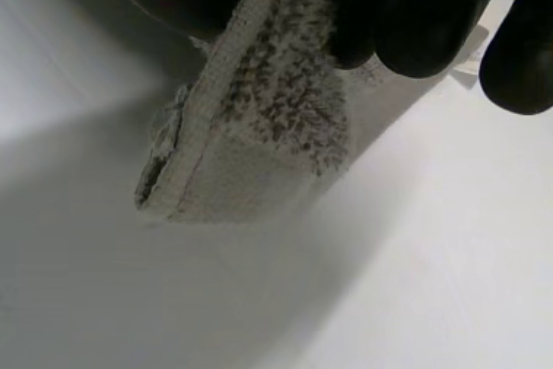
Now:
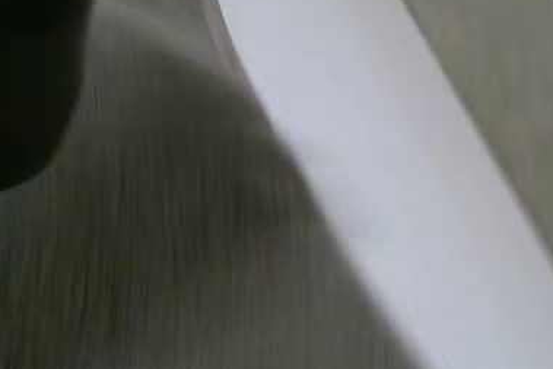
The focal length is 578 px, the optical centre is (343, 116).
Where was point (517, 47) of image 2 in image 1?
out of view
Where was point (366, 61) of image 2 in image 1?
out of view
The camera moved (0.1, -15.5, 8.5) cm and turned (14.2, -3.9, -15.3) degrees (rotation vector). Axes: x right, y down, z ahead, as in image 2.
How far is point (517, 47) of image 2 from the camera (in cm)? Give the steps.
In image 1: out of view, so can't triangulate
Depth by eye ≈ 63.0 cm
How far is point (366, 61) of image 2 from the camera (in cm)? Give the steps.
In image 1: out of view, so can't triangulate
Depth by eye ≈ 51.7 cm
